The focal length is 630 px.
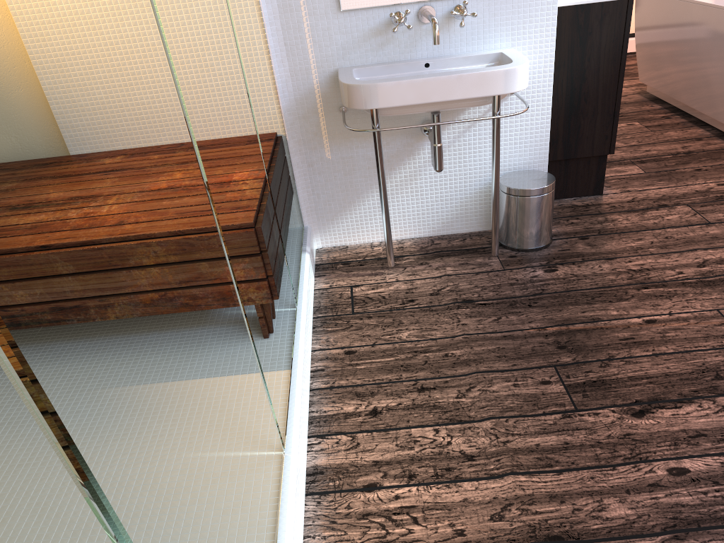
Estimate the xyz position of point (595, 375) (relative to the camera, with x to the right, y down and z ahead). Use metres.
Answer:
(0.69, 0.23, 1.86)

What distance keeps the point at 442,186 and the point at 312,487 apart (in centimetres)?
148

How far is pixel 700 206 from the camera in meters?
2.76

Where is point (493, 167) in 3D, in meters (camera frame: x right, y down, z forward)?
(0.48, -0.46, 2.26)

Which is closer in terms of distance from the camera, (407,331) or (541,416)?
(541,416)

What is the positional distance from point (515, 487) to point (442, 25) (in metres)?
1.64

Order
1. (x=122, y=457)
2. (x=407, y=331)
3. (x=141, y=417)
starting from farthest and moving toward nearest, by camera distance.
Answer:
(x=407, y=331)
(x=141, y=417)
(x=122, y=457)

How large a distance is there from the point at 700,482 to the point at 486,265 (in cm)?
119

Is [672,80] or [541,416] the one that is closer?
[541,416]

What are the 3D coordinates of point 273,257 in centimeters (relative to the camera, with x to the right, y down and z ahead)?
(-25, -11, 174)

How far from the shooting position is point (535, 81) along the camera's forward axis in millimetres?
2413

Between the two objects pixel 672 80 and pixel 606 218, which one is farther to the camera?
pixel 672 80

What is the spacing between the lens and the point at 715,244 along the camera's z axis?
8.05 ft

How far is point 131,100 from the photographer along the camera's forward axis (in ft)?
2.58

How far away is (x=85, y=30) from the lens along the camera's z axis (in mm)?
677

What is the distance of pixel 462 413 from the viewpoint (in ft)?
5.85

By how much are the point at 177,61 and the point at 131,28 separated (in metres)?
0.20

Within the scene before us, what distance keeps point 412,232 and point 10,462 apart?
2394mm

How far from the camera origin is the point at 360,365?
2.02 m

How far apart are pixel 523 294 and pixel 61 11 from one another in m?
1.90

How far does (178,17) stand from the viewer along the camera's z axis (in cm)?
107

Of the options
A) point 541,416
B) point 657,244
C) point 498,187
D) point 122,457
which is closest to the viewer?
point 122,457

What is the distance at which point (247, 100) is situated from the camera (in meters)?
1.66
